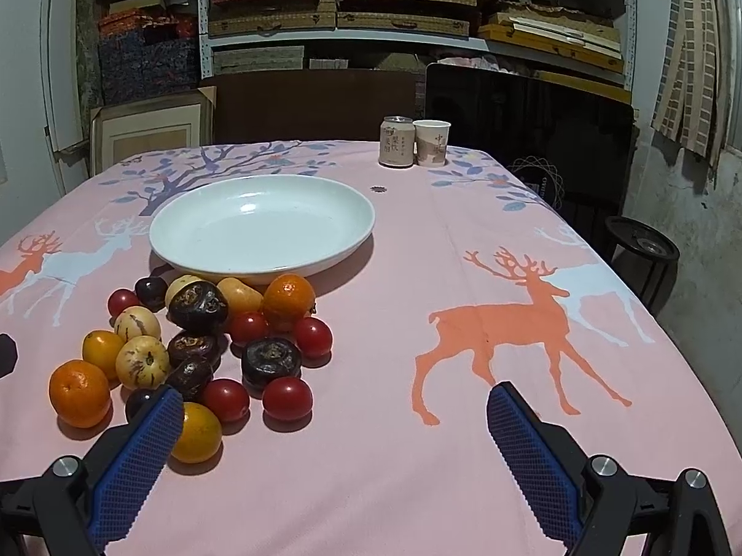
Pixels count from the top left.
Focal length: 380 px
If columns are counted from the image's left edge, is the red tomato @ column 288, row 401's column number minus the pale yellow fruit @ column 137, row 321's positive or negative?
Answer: Positive
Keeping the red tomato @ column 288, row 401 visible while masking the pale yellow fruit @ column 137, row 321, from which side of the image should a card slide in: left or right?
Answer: Left
